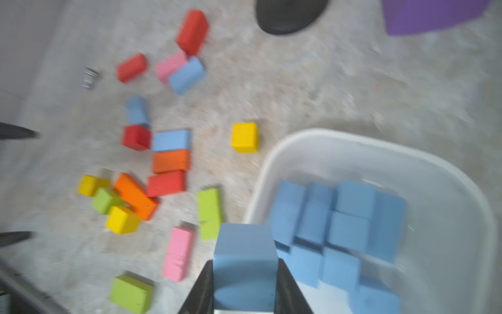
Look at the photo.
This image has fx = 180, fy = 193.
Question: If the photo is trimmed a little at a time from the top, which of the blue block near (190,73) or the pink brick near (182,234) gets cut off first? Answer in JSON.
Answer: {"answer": "the blue block"}

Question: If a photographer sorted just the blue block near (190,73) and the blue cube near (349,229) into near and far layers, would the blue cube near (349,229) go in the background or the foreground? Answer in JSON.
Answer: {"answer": "the foreground"}

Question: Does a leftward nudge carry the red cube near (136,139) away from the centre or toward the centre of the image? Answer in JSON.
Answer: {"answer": "away from the centre"}

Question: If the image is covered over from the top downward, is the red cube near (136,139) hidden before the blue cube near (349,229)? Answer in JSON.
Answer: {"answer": "yes"}

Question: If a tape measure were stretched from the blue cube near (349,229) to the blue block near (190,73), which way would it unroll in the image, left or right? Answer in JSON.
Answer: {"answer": "left"}

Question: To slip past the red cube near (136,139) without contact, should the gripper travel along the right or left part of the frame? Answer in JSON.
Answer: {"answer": "right"}

